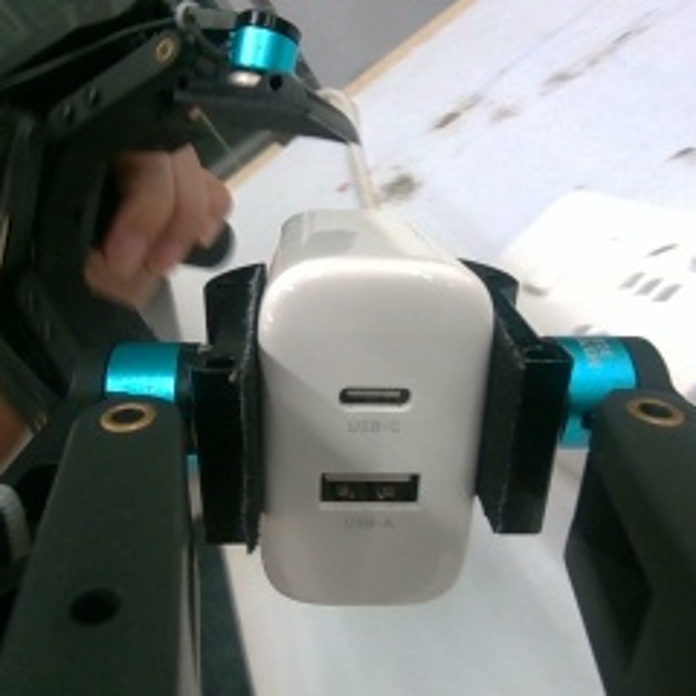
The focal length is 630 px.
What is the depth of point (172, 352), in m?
0.09
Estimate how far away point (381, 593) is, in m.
0.10
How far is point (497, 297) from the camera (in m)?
0.10
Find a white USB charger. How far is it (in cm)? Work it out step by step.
Position in the image: (372, 407)
Edges: (265, 403), (482, 403)
Span in pixels = 482 − 265 = 217 px
Physical span ≈ 3.2 cm
Distance from the camera = focal length × physical span / span in pixels = 630 × 3.2 / 217 = 9.3 cm
